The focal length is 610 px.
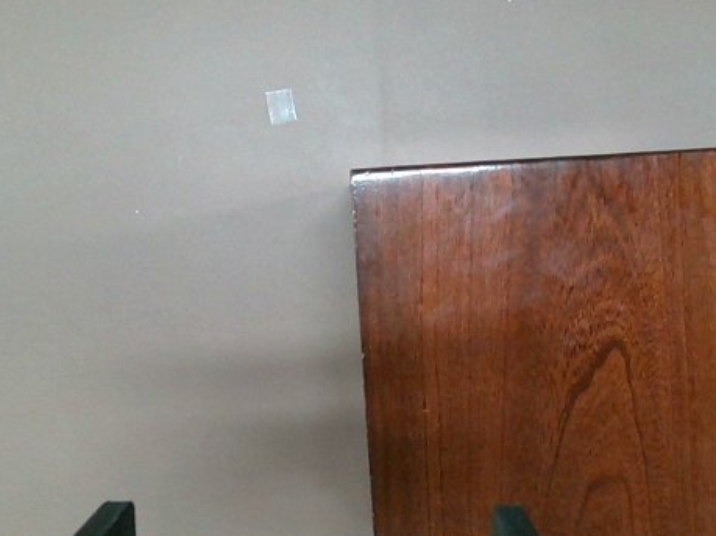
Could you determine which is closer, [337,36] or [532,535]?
[532,535]

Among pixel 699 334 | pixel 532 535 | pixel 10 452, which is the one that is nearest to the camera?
pixel 532 535

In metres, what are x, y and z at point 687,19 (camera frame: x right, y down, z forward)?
(0.301, -0.227, 0.560)

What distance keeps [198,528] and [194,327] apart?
20.7cm

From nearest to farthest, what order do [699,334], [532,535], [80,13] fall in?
[532,535], [699,334], [80,13]

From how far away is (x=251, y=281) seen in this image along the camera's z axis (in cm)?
57.3

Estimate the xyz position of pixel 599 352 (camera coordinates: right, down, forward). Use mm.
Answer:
(150, 53, 373)

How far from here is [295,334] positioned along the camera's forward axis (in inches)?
22.80

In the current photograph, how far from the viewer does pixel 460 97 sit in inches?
22.11

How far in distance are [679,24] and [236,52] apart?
0.405 m

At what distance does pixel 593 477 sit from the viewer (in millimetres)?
380

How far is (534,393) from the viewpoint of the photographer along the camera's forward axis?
37.4cm

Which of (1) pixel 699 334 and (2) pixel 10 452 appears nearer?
(1) pixel 699 334

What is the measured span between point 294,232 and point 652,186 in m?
0.314

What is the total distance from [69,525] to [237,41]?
501mm

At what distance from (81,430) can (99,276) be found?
0.155 m

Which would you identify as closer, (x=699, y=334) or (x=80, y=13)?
(x=699, y=334)

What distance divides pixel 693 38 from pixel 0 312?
2.289 ft

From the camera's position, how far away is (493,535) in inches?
5.94

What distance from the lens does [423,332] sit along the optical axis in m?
0.368

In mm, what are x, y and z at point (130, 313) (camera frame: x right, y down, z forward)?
(-218, 44, 573)

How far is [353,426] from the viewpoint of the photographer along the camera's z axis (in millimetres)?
589

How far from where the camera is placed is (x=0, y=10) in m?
0.544
